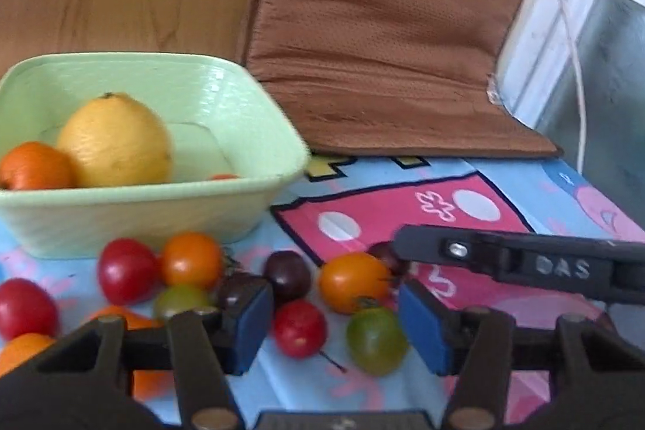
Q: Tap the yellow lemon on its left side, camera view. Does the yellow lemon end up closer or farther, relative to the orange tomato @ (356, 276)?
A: closer
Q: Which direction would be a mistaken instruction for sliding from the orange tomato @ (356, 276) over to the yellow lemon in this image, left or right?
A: right
